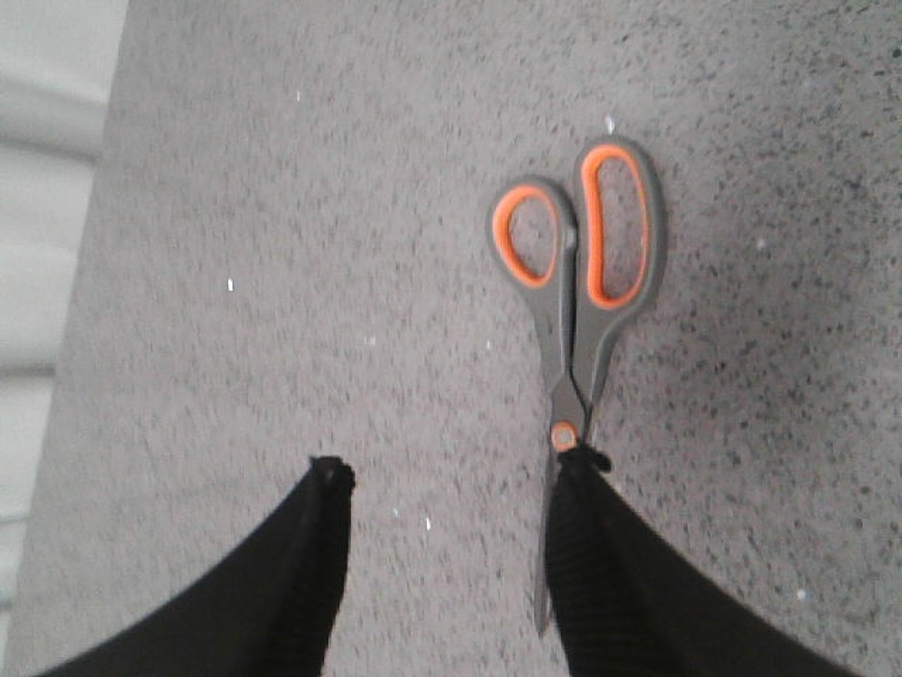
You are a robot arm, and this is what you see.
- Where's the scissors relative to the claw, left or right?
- Right
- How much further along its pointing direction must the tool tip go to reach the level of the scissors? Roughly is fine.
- 16 cm
